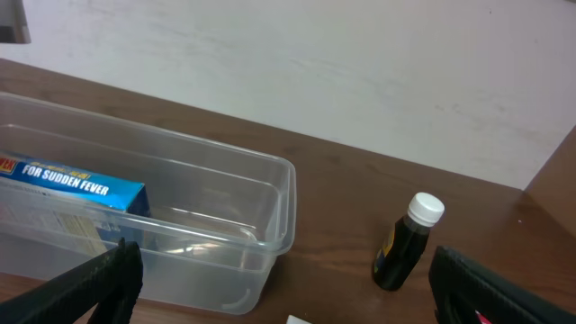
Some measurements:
<question>Sweeping upward from the bottom border of the picture, would the dark bottle near (399, 255) be reached after the white cap near (427, 206)?
1) yes
2) no</question>
<answer>2) no</answer>
<question>Suppose the dark bottle near (399, 255) is slid to the left in the camera's view while the gripper stays still. Relative to the gripper, is the dark bottle near (399, 255) moving toward it or away from it?
1) away from it
2) toward it</question>
<answer>2) toward it</answer>
<question>Starting at the middle of the photo, does the path to the dark bottle near (399, 255) head towards or away from the right border?
1) away from
2) towards</question>
<answer>2) towards</answer>
